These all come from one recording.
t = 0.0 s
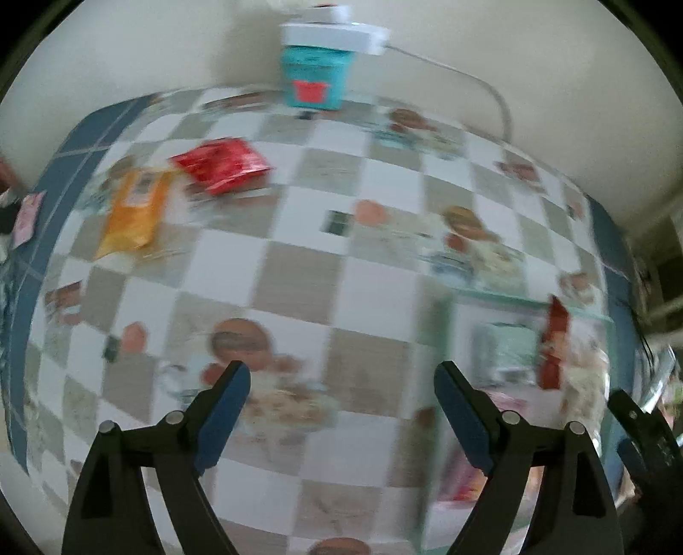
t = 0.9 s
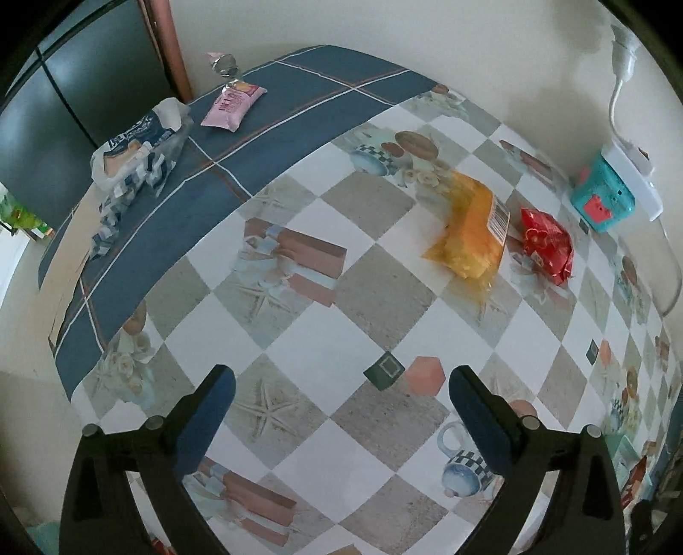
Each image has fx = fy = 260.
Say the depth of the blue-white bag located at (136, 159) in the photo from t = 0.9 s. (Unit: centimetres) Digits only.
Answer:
20.5
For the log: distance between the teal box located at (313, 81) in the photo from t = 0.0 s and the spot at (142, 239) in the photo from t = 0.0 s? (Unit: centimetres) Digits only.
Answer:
24.9
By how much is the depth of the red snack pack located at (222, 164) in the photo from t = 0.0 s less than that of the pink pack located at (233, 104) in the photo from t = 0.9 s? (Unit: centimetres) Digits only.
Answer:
3.8
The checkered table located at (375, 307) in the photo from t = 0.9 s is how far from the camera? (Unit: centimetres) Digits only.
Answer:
19.0
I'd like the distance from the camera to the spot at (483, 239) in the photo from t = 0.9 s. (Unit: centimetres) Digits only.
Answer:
16.6
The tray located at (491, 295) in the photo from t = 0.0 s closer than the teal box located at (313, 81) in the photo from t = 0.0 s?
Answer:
Yep.
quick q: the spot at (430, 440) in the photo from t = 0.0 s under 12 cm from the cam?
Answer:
Nope.
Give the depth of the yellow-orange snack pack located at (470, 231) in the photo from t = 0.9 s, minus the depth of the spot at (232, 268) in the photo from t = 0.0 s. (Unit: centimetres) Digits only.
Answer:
-3.5
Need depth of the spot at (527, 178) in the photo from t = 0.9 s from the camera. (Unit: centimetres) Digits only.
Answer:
24.4
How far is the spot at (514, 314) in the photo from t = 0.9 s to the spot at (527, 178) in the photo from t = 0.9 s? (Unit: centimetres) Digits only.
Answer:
19.2
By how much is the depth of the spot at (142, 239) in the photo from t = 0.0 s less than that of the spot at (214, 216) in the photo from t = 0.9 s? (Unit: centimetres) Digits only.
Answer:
3.7
